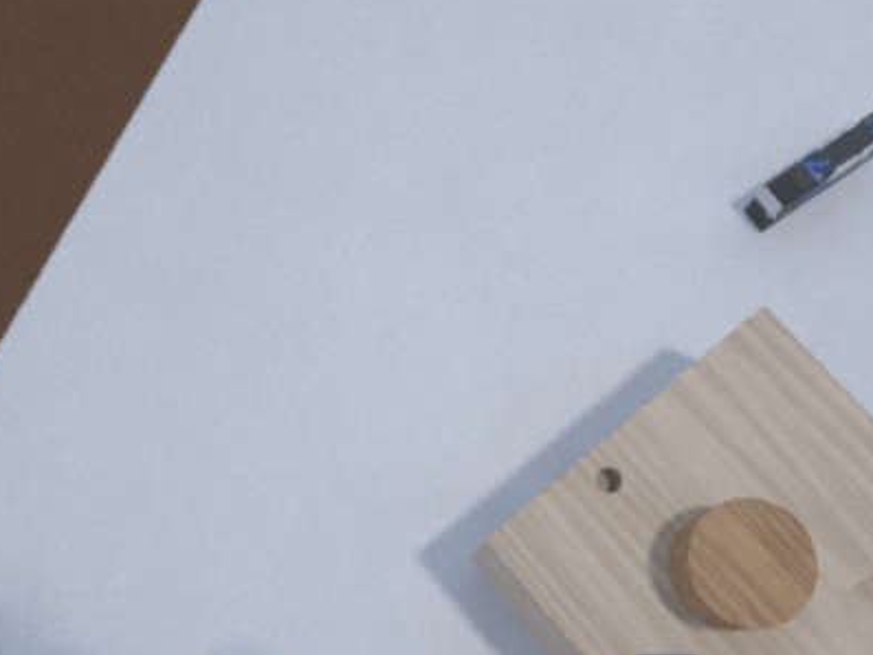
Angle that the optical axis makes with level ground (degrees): 71°
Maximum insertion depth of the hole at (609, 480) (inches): 0.3 inches
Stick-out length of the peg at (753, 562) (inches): 0.8 inches
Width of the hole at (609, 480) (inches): 0.3 inches
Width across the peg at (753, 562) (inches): 1.3 inches
